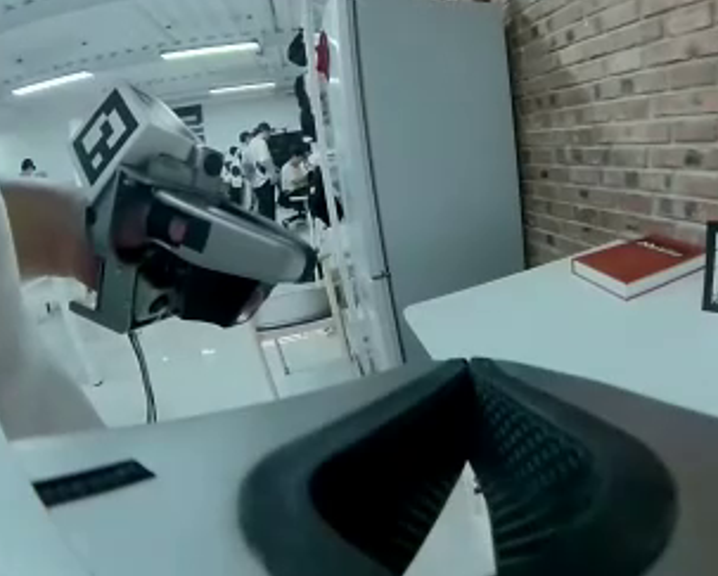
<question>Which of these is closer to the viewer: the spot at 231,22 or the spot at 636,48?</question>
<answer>The spot at 636,48</answer>
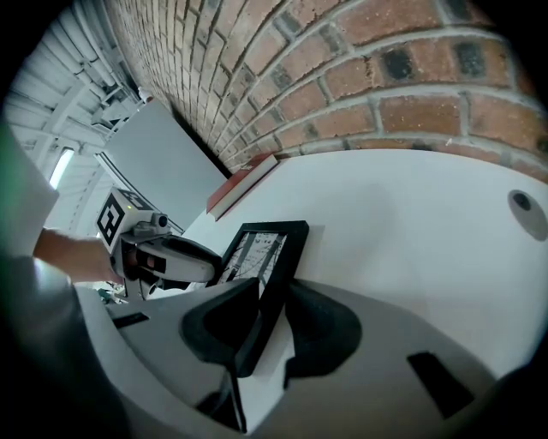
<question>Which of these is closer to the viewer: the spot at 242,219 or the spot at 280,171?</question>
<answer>The spot at 242,219</answer>
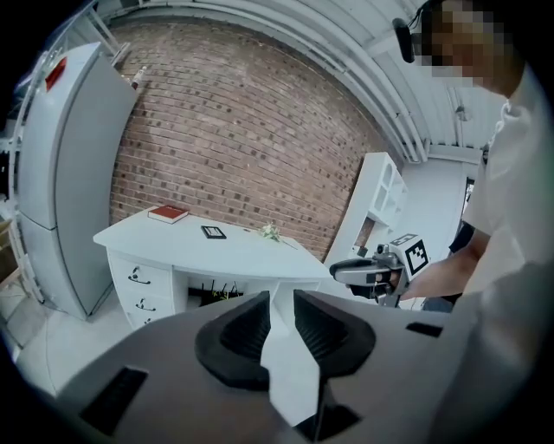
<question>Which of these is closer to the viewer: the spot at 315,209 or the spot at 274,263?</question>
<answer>The spot at 274,263</answer>
